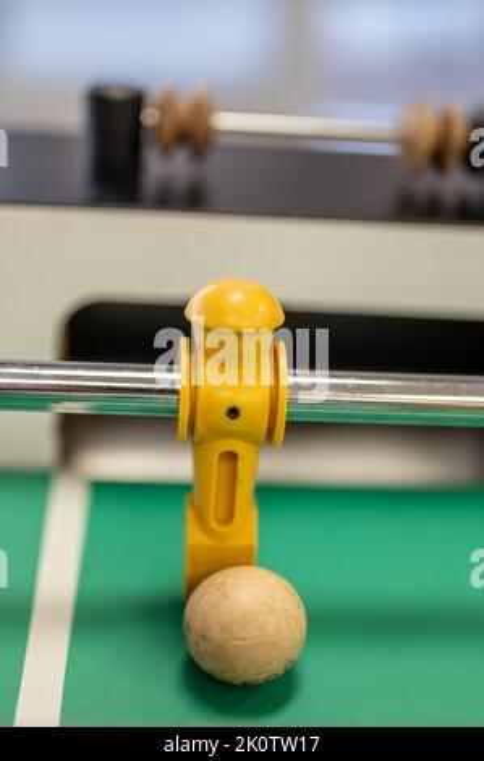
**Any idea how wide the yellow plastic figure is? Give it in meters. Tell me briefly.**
The width of the yellow plastic figure is 0.034 m.

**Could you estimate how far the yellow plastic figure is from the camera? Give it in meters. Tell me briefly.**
In camera coordinates, the yellow plastic figure has a depth of 0.487 m.

